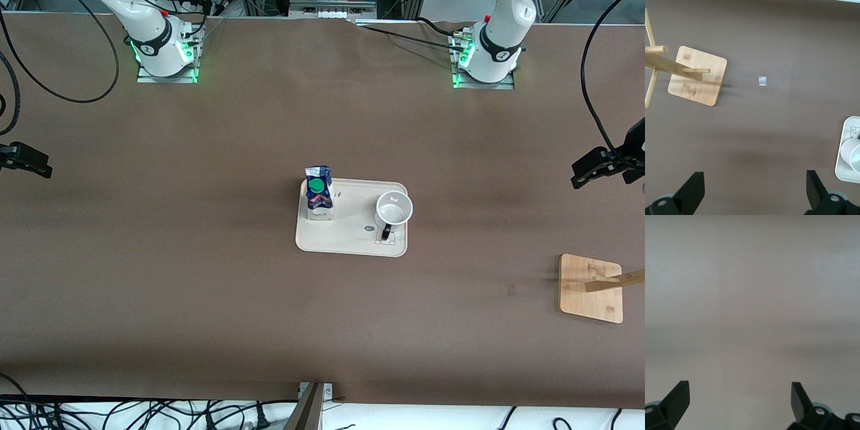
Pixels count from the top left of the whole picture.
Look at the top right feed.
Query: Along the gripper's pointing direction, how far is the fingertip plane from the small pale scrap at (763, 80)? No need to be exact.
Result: 16 inches.
